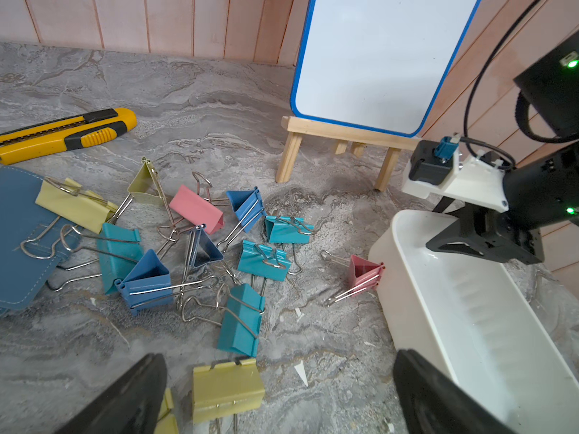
If this photo were mirrored left-to-right, would the pink clip at (363, 272) appear on the left or right of the yellow clip at (227, 391)? Left.
From the camera's view, which side of the pink clip at (363, 272), left or right, is nearer to the gripper? Left.
If a lamp at the camera lit two equally pale objects, which would get more light, the yellow clip at (227, 391) or the pink clip at (363, 272)? The yellow clip.
Assuming the yellow clip at (227, 391) and the pink clip at (363, 272) were identical in real size, which would cover more pixels, the pink clip at (363, 272) or the yellow clip at (227, 391)? The yellow clip.
